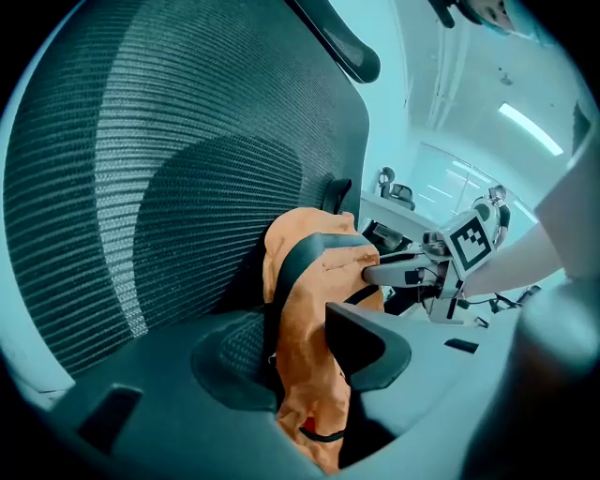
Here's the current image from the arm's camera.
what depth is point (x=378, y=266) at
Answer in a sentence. Point (x=378, y=266) lies at roughly 0.7 feet from the camera.
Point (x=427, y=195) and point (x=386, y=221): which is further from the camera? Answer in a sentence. Between point (x=427, y=195) and point (x=386, y=221), the one lying at greater depth is point (x=427, y=195).
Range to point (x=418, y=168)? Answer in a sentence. The distance between the lens and point (x=418, y=168) is 7.0 feet.
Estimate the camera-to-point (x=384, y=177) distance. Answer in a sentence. Seen from the camera, point (x=384, y=177) lies at a depth of 4.2 feet.
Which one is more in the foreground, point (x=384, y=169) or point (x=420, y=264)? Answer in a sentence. Out of point (x=384, y=169) and point (x=420, y=264), closest to the camera is point (x=420, y=264).
